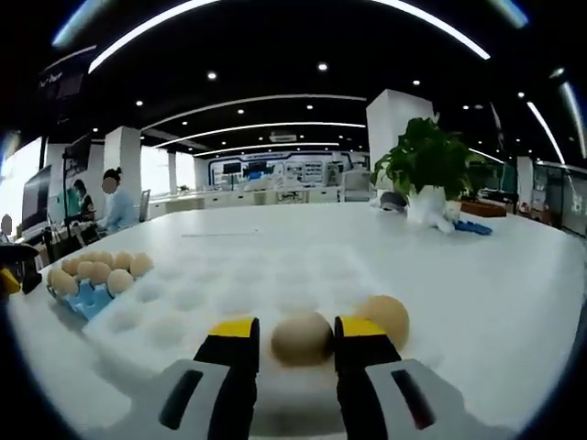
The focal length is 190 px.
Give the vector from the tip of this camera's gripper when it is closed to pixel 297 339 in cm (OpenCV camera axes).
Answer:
(-1.1, 0.6, -3.4)

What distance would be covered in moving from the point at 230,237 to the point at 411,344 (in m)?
0.461

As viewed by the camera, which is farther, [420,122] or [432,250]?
[420,122]

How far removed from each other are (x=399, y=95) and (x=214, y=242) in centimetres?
379.2

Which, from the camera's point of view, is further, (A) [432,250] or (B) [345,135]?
(B) [345,135]

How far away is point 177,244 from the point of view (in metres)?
0.442

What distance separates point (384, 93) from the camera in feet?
8.612

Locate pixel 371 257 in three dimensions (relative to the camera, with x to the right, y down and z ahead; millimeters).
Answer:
(133, 52, 322)

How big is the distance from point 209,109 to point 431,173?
4869 mm

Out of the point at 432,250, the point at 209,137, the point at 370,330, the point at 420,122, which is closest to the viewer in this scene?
the point at 370,330

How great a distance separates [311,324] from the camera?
10.3 centimetres

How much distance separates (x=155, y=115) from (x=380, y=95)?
484.3 cm

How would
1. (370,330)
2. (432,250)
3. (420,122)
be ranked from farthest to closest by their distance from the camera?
1. (420,122)
2. (432,250)
3. (370,330)

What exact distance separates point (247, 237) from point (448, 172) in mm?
609

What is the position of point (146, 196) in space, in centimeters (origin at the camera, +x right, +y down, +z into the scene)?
(-167.3, -34.5, 166.2)

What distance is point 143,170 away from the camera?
4066 mm

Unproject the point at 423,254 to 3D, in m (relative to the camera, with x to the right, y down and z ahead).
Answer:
(0.247, 0.052, 0.318)

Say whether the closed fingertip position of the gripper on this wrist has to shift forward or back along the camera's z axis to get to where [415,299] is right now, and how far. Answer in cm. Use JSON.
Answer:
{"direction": "forward", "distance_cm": 6.0}

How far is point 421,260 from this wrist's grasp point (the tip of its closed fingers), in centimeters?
26.8

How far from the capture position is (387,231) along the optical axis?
1.598 ft

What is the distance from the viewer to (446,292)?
185 millimetres

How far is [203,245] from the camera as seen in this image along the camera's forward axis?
17.03 inches

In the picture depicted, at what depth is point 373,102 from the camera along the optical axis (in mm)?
3110

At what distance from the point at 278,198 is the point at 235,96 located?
2484 millimetres

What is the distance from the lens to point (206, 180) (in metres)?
5.655

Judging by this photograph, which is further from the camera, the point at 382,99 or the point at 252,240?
the point at 382,99

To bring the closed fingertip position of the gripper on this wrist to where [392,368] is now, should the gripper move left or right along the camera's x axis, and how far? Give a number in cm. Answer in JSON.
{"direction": "right", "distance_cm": 2.3}
